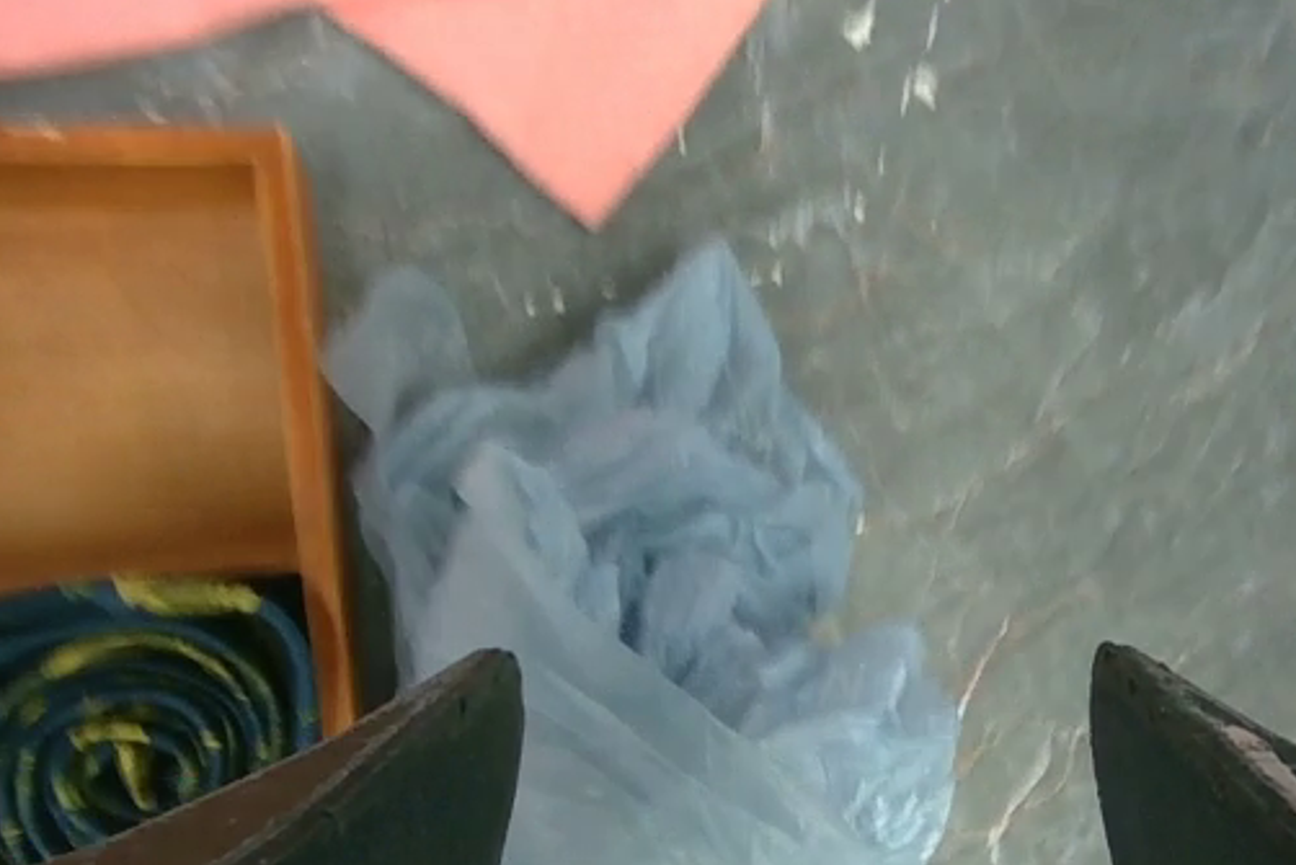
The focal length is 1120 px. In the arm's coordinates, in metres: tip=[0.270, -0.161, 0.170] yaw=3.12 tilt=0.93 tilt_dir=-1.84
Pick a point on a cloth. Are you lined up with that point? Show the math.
Cloth: at (109, 695)
Going straight down, the gripper lands at: (655, 618)
Error right in the image ≈ -0.110 m
Error up in the image ≈ -0.012 m
Image right, in the arm's axes = (cos(yaw), sin(yaw)) = (cos(3.12), sin(3.12)) = (-1.000, 0.022)
Image up, in the arm's axes = (-sin(yaw), cos(yaw)) = (-0.022, -1.000)
Move = error right × image right + error up × image up = -0.110 × (-1.000, 0.022) + (-0.012) × (-0.022, -1.000) = (0.110, 0.010) m
Goal = tip + move = (0.270, -0.161) + (0.110, 0.010) = (0.380, -0.151) m
Length of the move = √(0.110² + 0.010²) = 0.110 m
Lined up (within 0.02 m)? 0.110 ≥ 0.02, so no
